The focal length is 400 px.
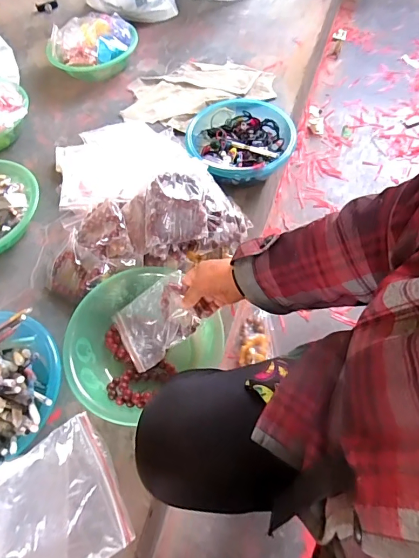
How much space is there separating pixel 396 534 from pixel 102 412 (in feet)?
1.457

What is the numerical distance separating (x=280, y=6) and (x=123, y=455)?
1.305 metres

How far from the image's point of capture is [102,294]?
2.248 feet

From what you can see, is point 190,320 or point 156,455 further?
point 190,320

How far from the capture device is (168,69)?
1.038 meters

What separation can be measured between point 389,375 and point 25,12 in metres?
1.568

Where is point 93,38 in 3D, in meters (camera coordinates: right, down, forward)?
(-0.298, -0.620, 0.963)

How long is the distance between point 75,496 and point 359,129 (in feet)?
3.771

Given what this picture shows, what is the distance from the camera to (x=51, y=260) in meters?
0.734

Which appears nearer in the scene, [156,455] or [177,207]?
[156,455]

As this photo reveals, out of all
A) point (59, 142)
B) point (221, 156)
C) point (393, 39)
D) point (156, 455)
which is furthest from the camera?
point (393, 39)

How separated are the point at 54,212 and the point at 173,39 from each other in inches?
25.60

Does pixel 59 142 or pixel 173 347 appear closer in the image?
pixel 173 347

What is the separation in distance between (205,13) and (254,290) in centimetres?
112.6

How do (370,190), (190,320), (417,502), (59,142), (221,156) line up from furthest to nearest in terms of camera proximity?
1. (370,190)
2. (59,142)
3. (221,156)
4. (190,320)
5. (417,502)

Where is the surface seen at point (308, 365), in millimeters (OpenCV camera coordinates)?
(99, 84, 414)

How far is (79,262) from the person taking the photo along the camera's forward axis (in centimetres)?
70.3

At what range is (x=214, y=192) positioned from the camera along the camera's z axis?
0.694m

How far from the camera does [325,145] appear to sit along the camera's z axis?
1.134 metres

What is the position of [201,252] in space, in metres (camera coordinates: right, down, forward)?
(-0.014, -0.050, 0.696)

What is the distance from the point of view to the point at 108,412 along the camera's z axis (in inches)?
22.89

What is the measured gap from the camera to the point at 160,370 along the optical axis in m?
0.653

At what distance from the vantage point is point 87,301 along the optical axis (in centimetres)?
67.8
